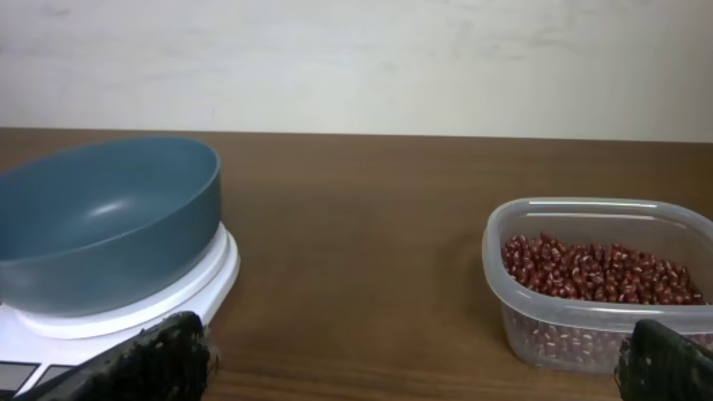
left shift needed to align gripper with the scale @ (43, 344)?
Yep.
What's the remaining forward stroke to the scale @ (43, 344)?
13.9 centimetres.
